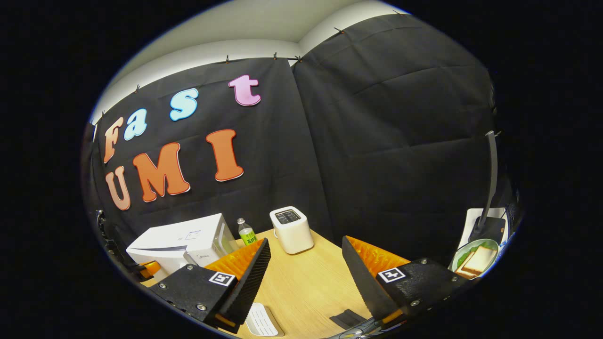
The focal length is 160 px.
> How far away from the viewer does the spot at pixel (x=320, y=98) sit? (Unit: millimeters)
880
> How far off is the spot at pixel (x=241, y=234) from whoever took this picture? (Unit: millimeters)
513
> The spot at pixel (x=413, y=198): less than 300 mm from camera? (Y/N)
N
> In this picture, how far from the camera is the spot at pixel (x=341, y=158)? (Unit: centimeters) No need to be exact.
89
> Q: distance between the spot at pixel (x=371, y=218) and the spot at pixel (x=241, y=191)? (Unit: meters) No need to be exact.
0.79
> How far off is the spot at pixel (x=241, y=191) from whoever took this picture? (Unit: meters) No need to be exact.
0.81
